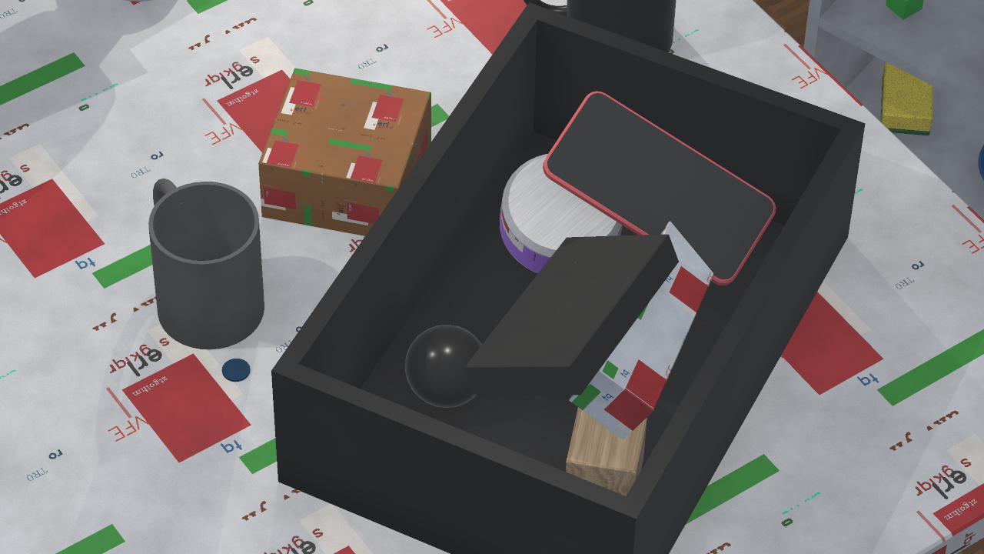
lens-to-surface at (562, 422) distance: 2.16 m
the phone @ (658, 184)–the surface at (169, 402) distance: 0.37 m
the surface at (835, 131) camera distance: 2.19 m
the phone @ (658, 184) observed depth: 2.16 m
